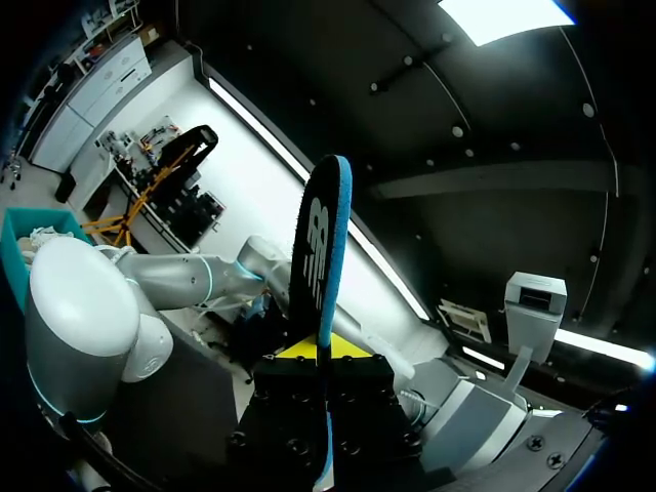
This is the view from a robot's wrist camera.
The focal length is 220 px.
- Not the pixel distance, the real one: how far is the spot at pixel (421, 352) from the spot at pixel (231, 147) (metres)? Digits only.
= 5.52
- How far from the camera would you say the spot at pixel (231, 147) is (metres)? Digits only.
= 2.68
- Judge whether the spot at pixel (421, 352) lies more than 6 m away from the camera. (yes/no)
= No.
